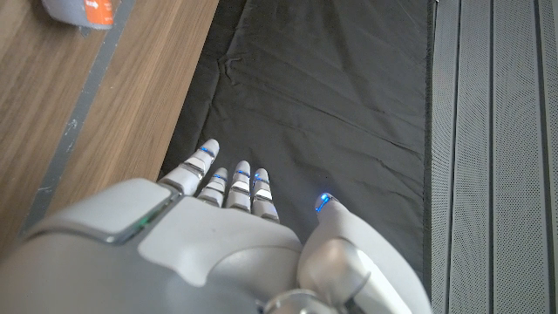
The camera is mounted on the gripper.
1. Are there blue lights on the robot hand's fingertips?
Yes, there are.
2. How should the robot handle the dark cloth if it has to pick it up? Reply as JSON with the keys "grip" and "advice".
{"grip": "pinch a fold or edge", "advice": "lift slowly so it doesn't snag or drag other things along"}
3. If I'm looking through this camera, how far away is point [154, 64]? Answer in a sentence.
I'd say 30.6 cm.
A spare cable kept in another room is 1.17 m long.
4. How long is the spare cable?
The spare cable is 1.17 m long.
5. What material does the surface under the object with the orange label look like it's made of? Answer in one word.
Wood
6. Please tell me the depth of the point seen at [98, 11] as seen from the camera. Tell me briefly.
Somewhere near 14.6 cm.
